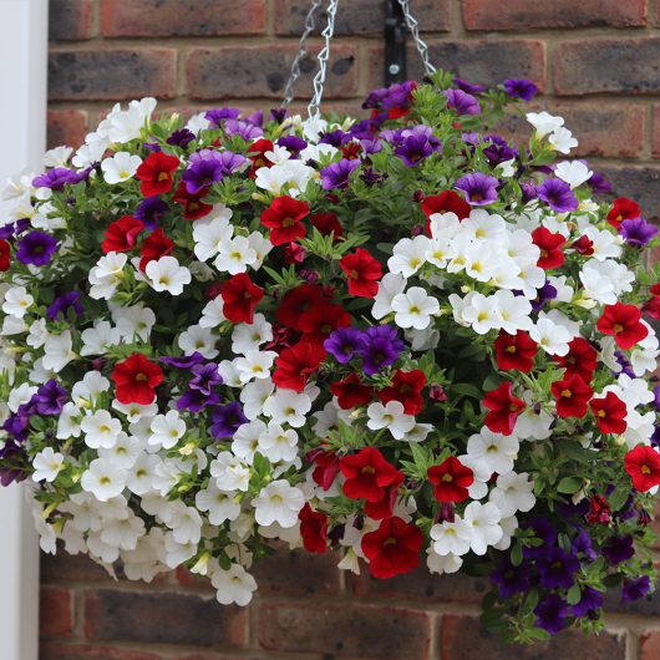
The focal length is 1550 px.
the red flower seen at [392, 548] distance from lens	1.28 m.
the purple flower seen at [59, 178] distance to camera	1.42 m.
nearer to lens (the white flower seen at [492, 451] / the red brick seen at [473, 60])	The white flower.
closer: the spot at pixel [192, 472] or the spot at pixel [147, 74]	The spot at pixel [192, 472].
est. distance the white flower seen at [492, 451] to the red brick seen at [473, 60]	0.64 m.
true distance the spot at pixel [192, 472] to the red flower seen at [392, 548]	0.18 m.
